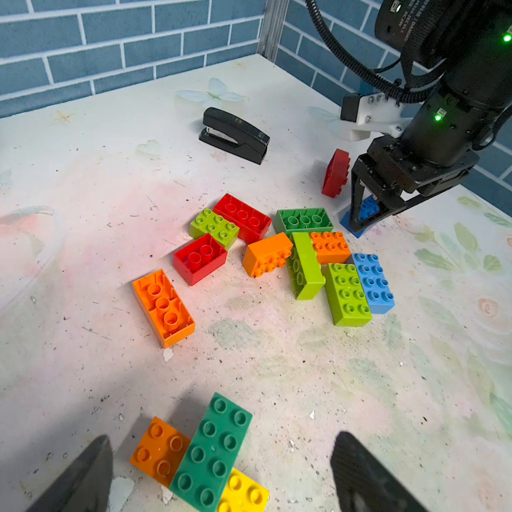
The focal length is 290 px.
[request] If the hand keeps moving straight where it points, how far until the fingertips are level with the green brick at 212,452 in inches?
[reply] about 2.3 in
